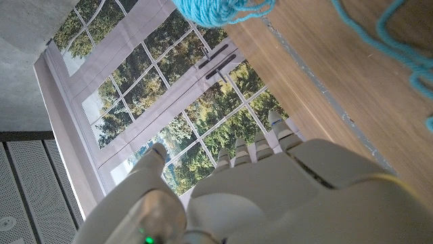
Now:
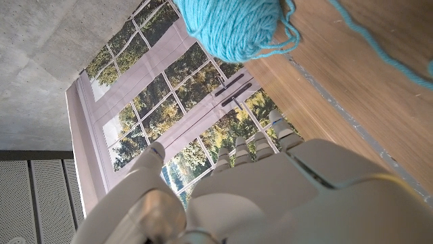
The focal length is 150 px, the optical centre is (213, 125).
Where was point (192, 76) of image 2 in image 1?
[174, 47]
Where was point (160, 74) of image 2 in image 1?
[140, 44]
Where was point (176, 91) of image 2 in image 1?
[158, 64]
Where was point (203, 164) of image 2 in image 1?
[189, 137]
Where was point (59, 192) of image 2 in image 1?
[43, 171]
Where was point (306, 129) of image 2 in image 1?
[286, 100]
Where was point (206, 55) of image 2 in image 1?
[189, 24]
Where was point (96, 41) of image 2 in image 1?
[61, 4]
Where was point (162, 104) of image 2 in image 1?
[143, 78]
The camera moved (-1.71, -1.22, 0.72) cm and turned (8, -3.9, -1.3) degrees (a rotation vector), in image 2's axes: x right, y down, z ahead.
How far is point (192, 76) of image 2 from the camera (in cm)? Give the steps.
Match in image 1: (174, 47)
Lens distortion: small, but non-square pixels can throw off triangulation
Depth ≈ 61.6 cm
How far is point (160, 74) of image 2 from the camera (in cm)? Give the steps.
Match in image 1: (140, 44)
Lens distortion: small, but non-square pixels can throw off triangulation
Depth ≈ 67.5 cm
